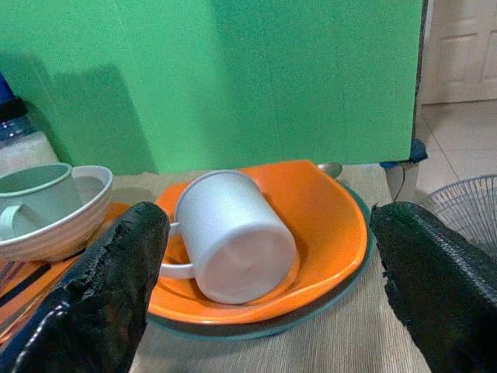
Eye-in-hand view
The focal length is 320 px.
For someone opposite the camera, to bring the white mug seen at column 238, row 244 closer to the pale green mug seen at column 39, row 194, should I say move it to your right or left?
Answer:
Right
Approaching the white mug seen at column 238, row 244 to sweep it apart from the pale green mug seen at column 39, row 194: come at it from the left or right, in camera terms?
Answer:
Left
